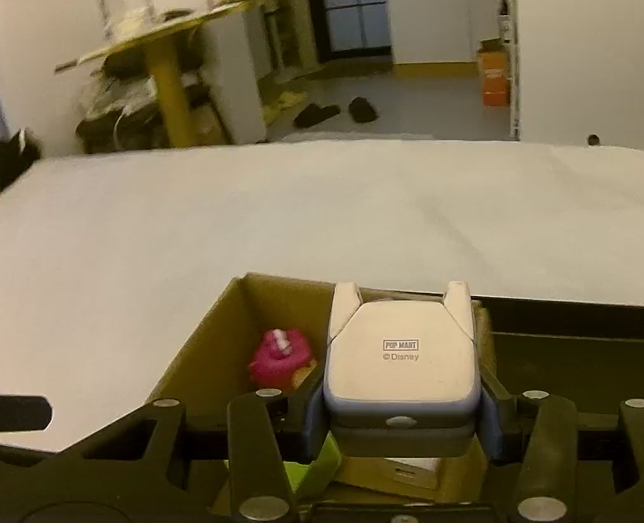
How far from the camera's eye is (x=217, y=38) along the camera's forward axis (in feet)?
5.13

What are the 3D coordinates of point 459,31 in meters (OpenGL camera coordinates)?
(0.686, 1.228, -2.224)

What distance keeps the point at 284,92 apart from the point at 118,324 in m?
2.16

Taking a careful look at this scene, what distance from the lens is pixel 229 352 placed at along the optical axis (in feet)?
0.88

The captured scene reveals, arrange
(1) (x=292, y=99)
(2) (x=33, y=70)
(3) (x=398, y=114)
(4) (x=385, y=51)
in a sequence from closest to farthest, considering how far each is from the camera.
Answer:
(2) (x=33, y=70)
(3) (x=398, y=114)
(1) (x=292, y=99)
(4) (x=385, y=51)

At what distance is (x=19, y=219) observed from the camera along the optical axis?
2.435 feet

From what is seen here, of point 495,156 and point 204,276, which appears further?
point 495,156

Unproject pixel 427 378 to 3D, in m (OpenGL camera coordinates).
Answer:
(0.024, -0.027, -0.106)

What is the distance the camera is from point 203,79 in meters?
1.61

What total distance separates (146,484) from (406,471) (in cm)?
19.0

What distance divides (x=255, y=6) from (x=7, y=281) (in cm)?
74.0

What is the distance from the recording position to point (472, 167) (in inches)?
21.27

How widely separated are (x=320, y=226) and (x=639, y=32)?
1.22 m

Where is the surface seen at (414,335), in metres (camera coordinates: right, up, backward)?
(0.023, -0.018, -0.115)

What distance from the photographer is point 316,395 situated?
10.8 cm

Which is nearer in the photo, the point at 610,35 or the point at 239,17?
the point at 610,35

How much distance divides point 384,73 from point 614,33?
1.64 m

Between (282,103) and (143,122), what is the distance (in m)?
1.11

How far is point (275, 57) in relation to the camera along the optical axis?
291.1cm

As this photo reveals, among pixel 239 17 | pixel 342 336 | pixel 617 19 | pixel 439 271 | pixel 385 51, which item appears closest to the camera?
pixel 342 336

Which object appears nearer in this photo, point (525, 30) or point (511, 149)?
point (511, 149)

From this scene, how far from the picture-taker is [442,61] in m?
2.36

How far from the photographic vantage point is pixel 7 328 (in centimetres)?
46.4
